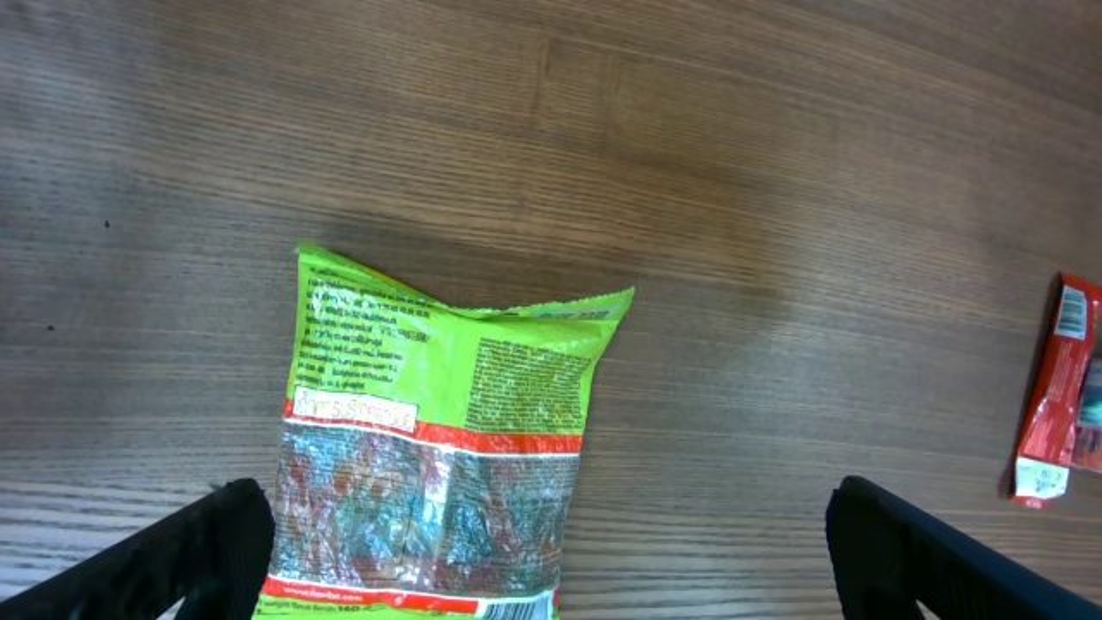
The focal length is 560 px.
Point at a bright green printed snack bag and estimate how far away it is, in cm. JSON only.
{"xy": [438, 390], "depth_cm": 22.9}
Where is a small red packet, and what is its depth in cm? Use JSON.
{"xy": [1042, 458], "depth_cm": 36.3}
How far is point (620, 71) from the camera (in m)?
0.273
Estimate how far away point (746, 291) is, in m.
0.299
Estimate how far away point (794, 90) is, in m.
0.300
